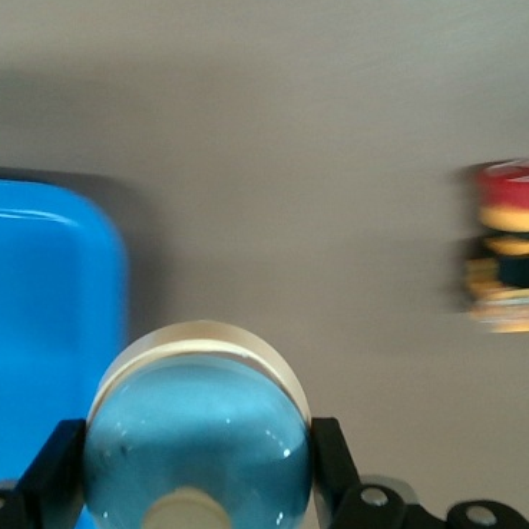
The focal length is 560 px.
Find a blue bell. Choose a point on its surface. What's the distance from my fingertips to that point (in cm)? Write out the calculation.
Where the fingertips would meet: pixel (197, 440), depth ≈ 16.4 cm
Blue bell: pixel (197, 458), depth ≈ 12.3 cm
Ahead = object depth - fingertip depth = 12.3 - 16.4 = -4.1 cm
Right of the fingertips ≈ 0.3 cm
Down from the fingertips ≈ -1.1 cm
Total distance = sqrt(ahead^2 + right^2 + down^2) = sqrt((-4.1)^2 + 0.3^2 + (-1.1)^2) = 4.3 cm
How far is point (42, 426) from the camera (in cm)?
30.7
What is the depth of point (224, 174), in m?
0.26
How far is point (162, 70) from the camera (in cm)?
25.0
